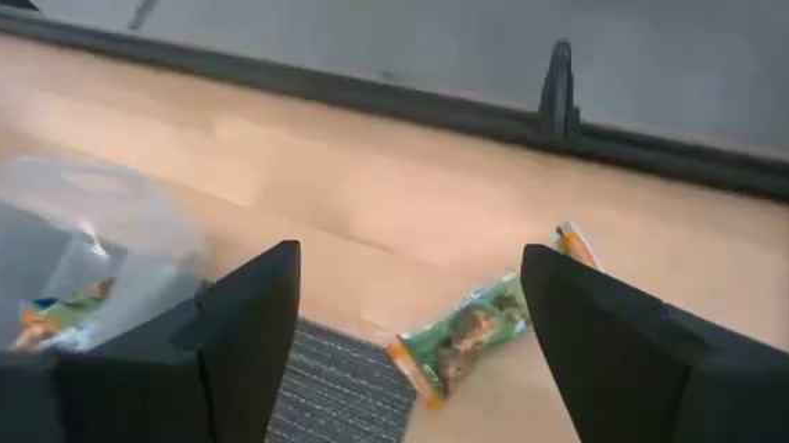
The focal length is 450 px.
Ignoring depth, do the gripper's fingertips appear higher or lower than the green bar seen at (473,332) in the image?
higher
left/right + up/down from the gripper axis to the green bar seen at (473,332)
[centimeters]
4.8 cm to the right, then 10.8 cm down
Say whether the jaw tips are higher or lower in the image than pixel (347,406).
higher
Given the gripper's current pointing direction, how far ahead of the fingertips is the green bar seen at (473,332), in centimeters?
11.5 cm
